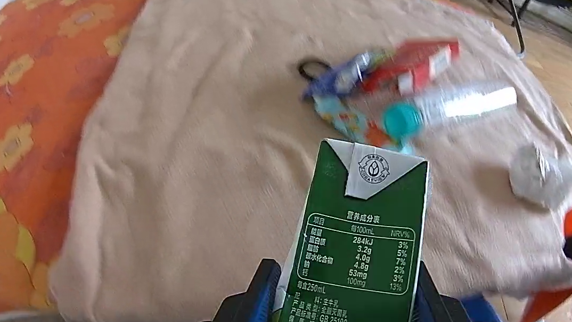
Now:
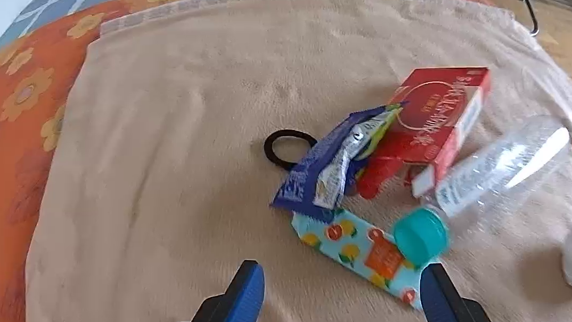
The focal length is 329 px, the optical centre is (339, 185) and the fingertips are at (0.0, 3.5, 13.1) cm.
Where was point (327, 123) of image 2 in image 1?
[342, 60]
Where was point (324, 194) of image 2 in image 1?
[342, 84]
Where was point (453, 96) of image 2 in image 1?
[430, 50]
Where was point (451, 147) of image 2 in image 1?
[426, 72]
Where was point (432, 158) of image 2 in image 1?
[412, 71]
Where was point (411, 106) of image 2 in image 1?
[401, 53]
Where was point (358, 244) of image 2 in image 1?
[359, 126]
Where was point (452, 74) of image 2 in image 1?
[431, 42]
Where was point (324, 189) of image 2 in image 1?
[341, 80]
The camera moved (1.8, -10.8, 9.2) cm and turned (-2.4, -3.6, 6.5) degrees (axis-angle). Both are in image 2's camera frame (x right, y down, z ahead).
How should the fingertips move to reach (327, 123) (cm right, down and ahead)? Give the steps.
Match in image 1: (342, 60)
Lens distortion: too large to triangulate
Estimated depth ≈ 26.8 cm
Right of the camera = (x - centre x) · depth / focal length = (327 - 339) · 26.8 / 329 = -1.0 cm
Down from the camera = (y - centre y) · depth / focal length = (123 - 185) · 26.8 / 329 = -5.1 cm
Offset = (right, down, depth) - fingertips = (-1.0, -5.1, 26.8) - (0.0, 3.5, 13.1) = (-1.0, -8.6, 13.7) cm
Would closing now pinch that exact spot? no
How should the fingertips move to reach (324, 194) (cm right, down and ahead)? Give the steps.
Match in image 1: (342, 84)
Lens distortion: small
Corrected for the turn = (342, 84) rotated by (2.4, 3.6, -6.5) degrees = (350, 68)
Shift in y = 68 - 194 = -126 px
Pixels from centre = 68 - 185 = -117 px
Depth = (focal length · move down - pixels from centre · move ahead) / shift = (329 · (-10.8) - (-117) · 9.2) / (-126) = (-3553.2 - (-1076.4)) / (-126) = -2476.8 / (-126) = 19.7 cm
Right of the camera = (x - centre x) · depth / focal length = (324 - 339) · 19.7 / 329 = -0.9 cm
Down from the camera = (y - centre y) · depth / focal length = (194 - 185) · 19.7 / 329 = 0.5 cm
Offset = (right, down, depth) - fingertips = (-0.9, 0.5, 19.7) - (0.0, 3.5, 13.1) = (-0.9, -3.0, 6.6) cm
Would closing now pinch that exact spot? no
